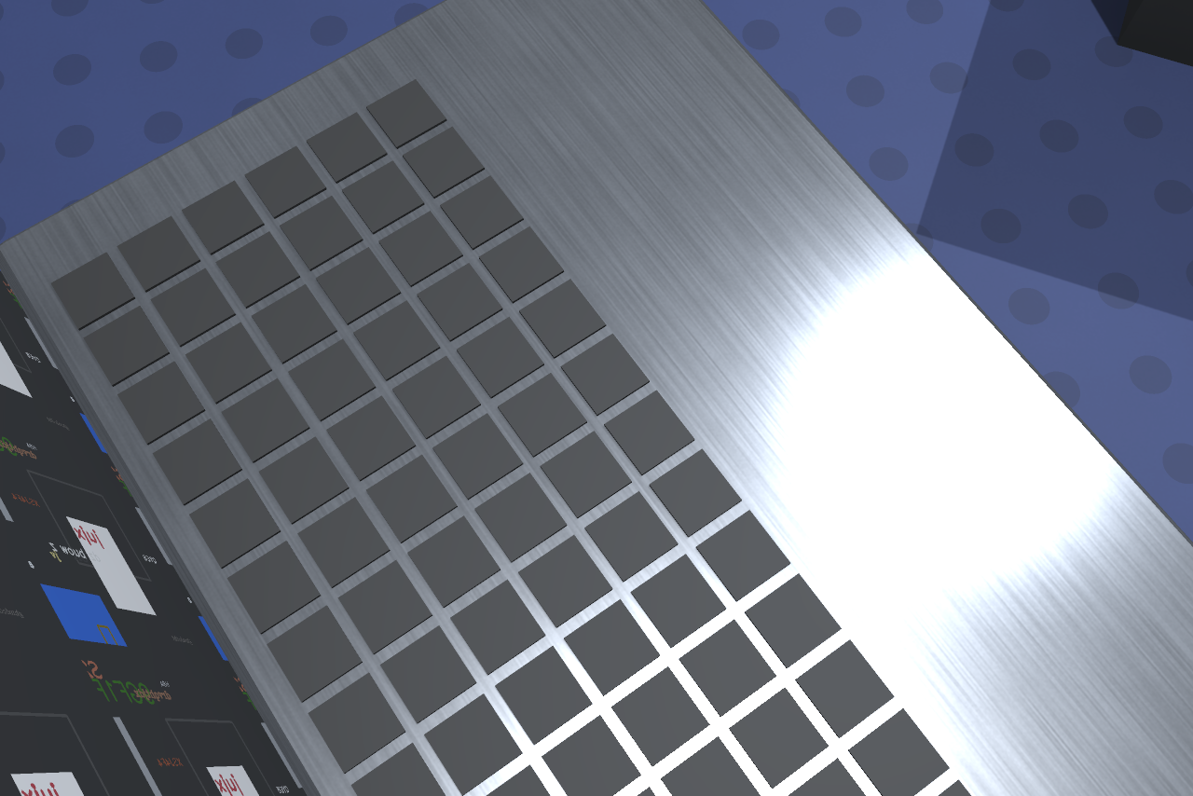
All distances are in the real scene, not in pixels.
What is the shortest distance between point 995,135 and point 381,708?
22.9 centimetres

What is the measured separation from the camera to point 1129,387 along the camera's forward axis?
330mm

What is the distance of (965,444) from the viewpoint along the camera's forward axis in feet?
1.022

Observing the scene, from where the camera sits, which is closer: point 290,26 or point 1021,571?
point 1021,571

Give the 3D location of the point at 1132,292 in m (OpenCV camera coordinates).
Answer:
(0.144, -0.028, 0.341)

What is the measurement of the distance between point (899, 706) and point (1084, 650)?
0.045m

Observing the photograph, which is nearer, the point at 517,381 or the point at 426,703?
the point at 426,703

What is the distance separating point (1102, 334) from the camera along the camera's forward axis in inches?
13.23

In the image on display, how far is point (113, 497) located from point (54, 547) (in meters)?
0.045

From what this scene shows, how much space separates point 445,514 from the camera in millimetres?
304

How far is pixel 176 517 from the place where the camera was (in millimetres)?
305

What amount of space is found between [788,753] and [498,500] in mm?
89

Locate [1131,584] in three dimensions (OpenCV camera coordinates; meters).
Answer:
(0.126, 0.044, 0.298)

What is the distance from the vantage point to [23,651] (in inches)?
8.17

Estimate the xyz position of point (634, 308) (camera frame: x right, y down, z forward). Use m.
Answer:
(0.010, -0.023, 0.326)

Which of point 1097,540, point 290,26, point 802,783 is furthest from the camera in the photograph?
point 290,26

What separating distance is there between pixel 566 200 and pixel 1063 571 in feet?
0.511

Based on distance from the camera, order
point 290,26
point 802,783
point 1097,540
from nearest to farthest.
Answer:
point 802,783 < point 1097,540 < point 290,26

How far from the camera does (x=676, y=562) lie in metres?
0.299

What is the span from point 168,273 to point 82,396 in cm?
3.9

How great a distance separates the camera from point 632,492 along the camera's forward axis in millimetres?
307

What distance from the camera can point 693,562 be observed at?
30.0cm
